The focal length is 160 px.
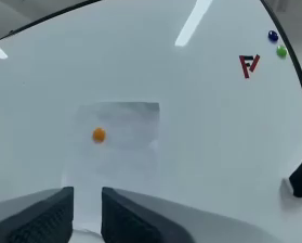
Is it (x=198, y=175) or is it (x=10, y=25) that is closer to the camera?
(x=198, y=175)

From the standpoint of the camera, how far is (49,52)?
1.396 ft

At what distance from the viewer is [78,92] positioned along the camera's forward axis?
1.288 feet

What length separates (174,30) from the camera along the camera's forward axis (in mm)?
418

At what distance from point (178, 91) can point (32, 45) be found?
0.52 m

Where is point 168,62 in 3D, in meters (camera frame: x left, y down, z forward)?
(-0.047, -0.140, 0.400)

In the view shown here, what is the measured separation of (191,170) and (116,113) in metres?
0.20

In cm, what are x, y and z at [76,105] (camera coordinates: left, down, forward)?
(18.7, -3.9, 38.6)

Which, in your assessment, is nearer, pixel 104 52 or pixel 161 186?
pixel 161 186

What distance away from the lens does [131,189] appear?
0.35m

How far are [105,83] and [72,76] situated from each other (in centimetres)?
10.2

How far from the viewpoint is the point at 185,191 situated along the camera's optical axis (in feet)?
1.13

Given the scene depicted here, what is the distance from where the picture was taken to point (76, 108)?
38.4 centimetres

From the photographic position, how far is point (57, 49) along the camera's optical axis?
42.6 cm

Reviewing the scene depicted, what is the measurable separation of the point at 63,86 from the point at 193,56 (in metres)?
0.35

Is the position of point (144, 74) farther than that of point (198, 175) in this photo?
Yes

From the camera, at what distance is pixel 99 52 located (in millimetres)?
414

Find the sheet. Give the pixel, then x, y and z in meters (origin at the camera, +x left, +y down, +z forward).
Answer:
(118,125), at (0.072, 0.009, 0.373)
